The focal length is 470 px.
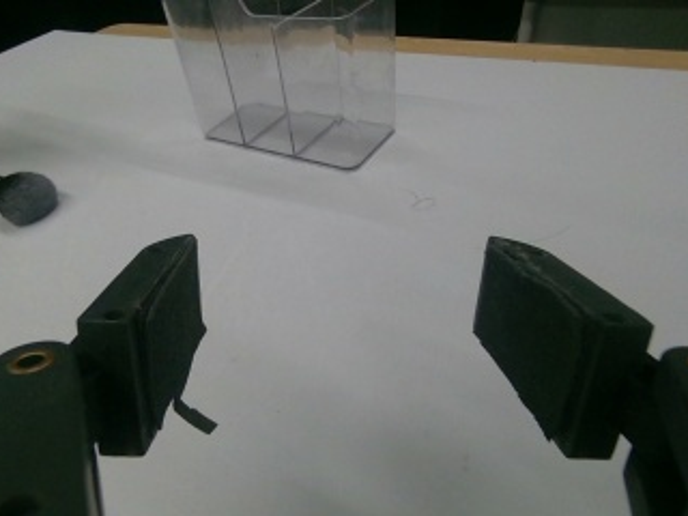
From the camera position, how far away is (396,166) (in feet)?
0.916

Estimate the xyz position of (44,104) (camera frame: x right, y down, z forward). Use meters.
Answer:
(-0.279, -0.143, 0.409)

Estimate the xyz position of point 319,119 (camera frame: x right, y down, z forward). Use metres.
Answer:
(-0.014, -0.078, 0.263)

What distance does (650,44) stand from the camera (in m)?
1.384

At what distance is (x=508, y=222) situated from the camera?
0.771 feet

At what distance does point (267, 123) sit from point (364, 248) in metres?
0.112

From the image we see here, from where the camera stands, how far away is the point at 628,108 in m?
0.306

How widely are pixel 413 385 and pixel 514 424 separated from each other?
3.5 centimetres

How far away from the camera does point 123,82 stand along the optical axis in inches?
16.90

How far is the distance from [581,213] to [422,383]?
0.409 ft

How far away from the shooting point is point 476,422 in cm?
16.2

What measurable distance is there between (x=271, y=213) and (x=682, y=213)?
198 mm

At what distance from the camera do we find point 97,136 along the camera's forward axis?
0.349 meters

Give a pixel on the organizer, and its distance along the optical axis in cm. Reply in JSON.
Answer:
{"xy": [299, 76], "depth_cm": 25.0}

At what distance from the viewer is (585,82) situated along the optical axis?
33.6cm

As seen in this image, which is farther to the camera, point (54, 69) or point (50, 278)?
point (54, 69)

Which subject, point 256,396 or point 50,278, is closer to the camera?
point 256,396

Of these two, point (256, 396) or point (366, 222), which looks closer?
point (256, 396)
